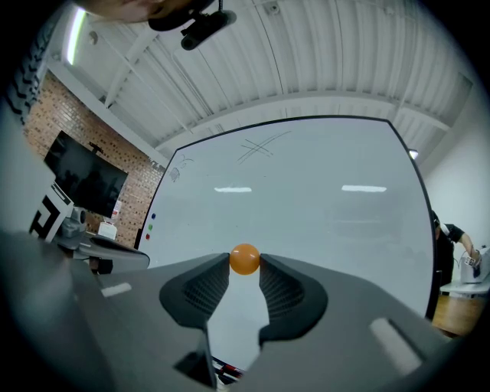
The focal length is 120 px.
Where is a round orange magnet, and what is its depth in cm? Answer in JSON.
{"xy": [246, 259], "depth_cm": 9.2}
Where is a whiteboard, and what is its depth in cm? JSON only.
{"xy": [307, 207], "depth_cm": 27.1}
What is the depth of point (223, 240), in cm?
31.6
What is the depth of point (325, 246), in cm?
21.7
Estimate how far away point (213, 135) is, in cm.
60.3
